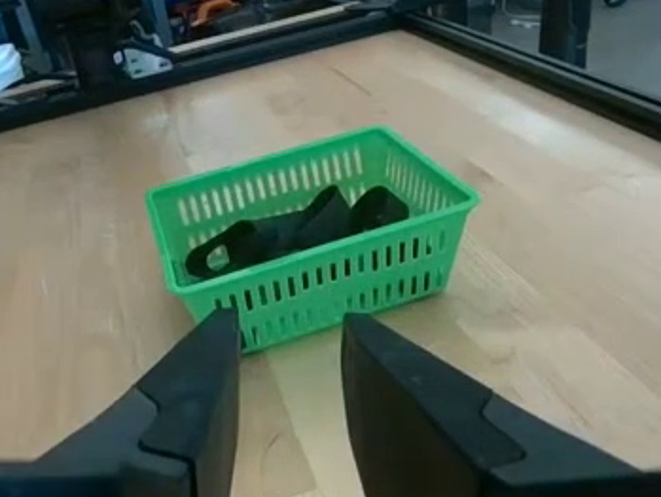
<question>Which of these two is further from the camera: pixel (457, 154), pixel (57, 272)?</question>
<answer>pixel (457, 154)</answer>
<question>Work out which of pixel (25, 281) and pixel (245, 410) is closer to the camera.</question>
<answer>pixel (245, 410)</answer>
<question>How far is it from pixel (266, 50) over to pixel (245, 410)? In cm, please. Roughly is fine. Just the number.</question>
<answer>54</answer>
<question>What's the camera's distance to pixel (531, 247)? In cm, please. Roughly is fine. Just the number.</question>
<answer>36</answer>
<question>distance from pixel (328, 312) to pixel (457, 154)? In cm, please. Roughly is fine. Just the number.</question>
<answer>20</answer>
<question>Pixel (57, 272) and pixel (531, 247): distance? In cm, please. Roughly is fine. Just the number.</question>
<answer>29</answer>
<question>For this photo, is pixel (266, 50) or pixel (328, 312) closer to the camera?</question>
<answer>pixel (328, 312)</answer>
